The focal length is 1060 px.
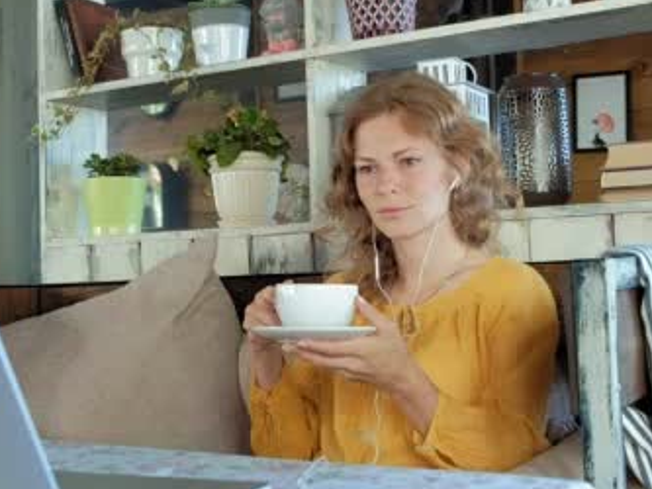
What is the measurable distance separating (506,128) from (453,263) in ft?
1.41

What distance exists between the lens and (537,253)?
1872mm

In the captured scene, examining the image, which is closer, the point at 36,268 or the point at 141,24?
the point at 141,24

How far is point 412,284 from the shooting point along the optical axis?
63.9 inches

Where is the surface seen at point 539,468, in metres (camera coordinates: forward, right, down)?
(1.29, 0.26, 0.27)

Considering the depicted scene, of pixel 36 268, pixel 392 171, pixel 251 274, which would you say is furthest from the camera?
pixel 36 268

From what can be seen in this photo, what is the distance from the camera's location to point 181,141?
4.72m

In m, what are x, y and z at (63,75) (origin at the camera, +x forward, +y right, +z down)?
(2.48, -0.62, -0.40)

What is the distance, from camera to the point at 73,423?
1760 mm

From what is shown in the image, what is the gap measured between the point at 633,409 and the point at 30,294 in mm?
1310

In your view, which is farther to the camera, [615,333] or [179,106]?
[179,106]

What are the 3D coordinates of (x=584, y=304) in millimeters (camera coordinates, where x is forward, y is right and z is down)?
(1195, 287, 66)

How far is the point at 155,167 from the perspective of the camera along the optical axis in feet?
13.9

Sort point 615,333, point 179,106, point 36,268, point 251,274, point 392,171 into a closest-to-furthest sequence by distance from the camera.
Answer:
point 615,333, point 392,171, point 251,274, point 36,268, point 179,106

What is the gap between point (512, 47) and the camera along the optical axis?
204 cm

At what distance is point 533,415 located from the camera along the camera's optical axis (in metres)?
1.44

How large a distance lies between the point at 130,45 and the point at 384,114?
36.6 inches

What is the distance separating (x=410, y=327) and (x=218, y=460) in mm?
613

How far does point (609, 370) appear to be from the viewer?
1.19 meters

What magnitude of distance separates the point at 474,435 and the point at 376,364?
186mm

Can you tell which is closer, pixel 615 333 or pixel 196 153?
pixel 615 333

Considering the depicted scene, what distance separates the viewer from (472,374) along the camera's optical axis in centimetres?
145

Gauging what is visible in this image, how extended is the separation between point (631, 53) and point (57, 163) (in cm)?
296
